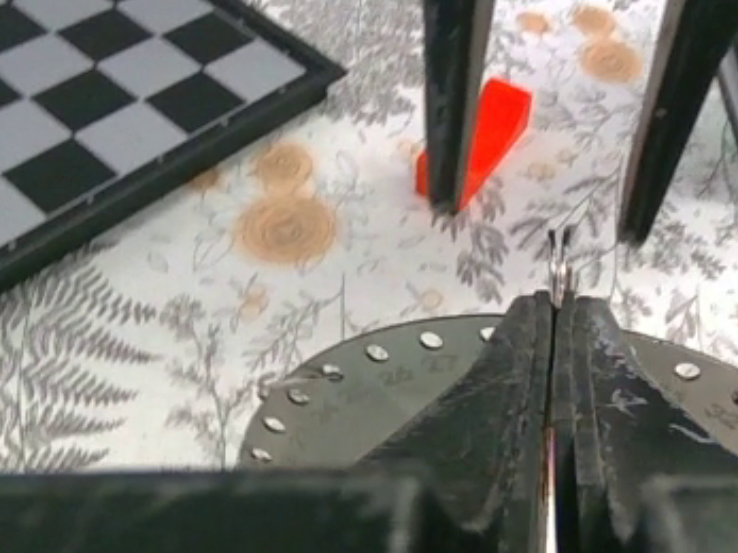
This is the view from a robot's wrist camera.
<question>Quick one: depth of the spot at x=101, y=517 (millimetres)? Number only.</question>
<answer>36</answer>
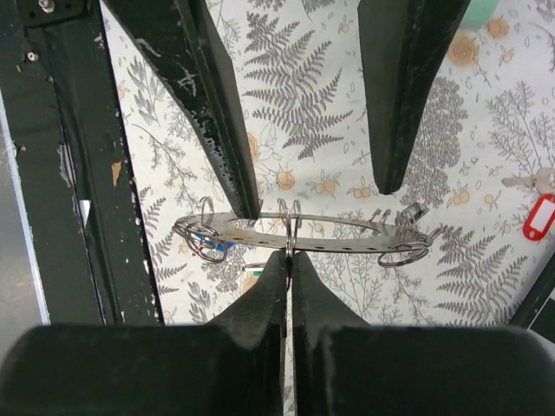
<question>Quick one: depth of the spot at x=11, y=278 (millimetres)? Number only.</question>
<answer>414</answer>
